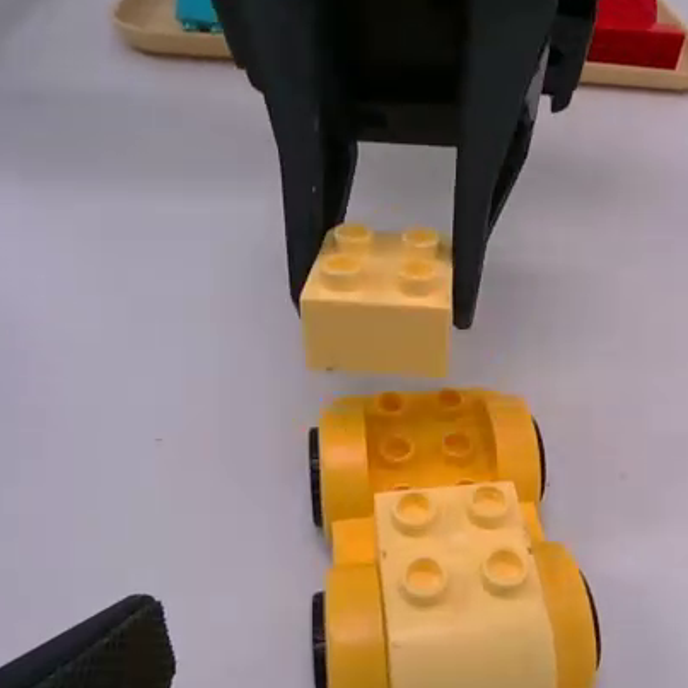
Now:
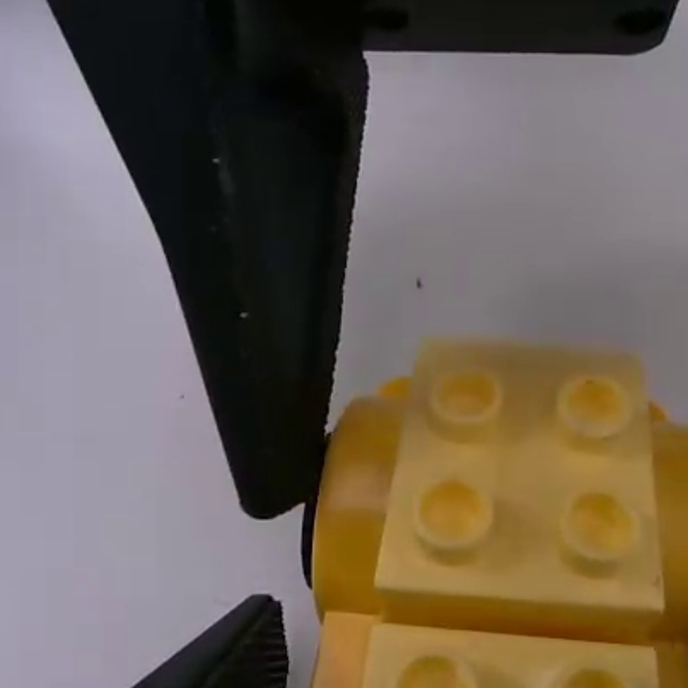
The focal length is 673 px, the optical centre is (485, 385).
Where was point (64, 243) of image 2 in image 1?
[52, 347]
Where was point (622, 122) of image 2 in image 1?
hidden
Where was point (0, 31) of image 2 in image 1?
out of view
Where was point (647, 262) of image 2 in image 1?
[475, 337]
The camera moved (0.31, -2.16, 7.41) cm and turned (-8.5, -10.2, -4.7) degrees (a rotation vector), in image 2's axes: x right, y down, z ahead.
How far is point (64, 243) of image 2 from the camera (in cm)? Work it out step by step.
Same point in image 1: (52, 347)
Lens distortion: small
Corrected for the turn = (52, 347) rotated by (8.5, 10.2, 4.7) degrees = (206, 225)
Disparity in x = 206 - 64 = 142 px
Pixels from centre = 206 - 485 = -279 px
Depth = (focal length × move right - pixels from centre × move ahead) / disparity = (673 × 0.31 - (-279) × 7.41) / 142 = (208.63 - (-2067.39)) / 142 = 2276.02 / 142 = 16.0 cm
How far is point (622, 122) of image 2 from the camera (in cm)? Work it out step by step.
Same point in image 1: hidden, so can't triangulate
Estimated depth ≈ 19.5 cm
